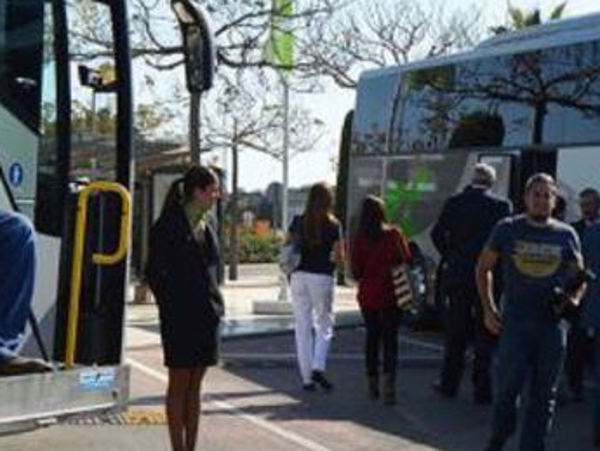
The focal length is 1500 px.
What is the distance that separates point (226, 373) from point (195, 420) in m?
5.60

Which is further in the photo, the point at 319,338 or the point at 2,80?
the point at 319,338

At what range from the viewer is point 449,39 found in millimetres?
40613

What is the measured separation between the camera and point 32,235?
6987 millimetres

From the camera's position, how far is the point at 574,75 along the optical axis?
669 inches

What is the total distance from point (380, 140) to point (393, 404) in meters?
8.69

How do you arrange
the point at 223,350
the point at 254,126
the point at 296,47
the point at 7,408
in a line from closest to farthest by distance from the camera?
1. the point at 7,408
2. the point at 223,350
3. the point at 296,47
4. the point at 254,126

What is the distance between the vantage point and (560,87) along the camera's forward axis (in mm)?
17236

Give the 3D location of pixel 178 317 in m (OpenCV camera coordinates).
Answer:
(-0.76, 0.57, 9.34)

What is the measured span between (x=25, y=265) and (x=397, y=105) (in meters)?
14.4

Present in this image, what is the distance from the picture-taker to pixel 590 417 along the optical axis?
1285cm

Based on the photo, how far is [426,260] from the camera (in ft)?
63.8

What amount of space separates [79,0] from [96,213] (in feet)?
4.38

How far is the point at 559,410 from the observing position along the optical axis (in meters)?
13.4

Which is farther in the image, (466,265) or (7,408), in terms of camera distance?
(466,265)

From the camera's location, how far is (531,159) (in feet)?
57.6

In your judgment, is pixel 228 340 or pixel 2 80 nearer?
pixel 2 80

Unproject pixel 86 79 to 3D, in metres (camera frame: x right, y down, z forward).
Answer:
(-1.26, -0.86, 8.75)

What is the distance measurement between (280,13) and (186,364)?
19.1 m

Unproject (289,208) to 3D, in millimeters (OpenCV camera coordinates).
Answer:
(-325, -516, 44205)

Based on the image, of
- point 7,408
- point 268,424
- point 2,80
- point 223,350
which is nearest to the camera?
point 7,408

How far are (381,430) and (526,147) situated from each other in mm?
6870

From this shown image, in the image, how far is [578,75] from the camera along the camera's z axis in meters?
16.9
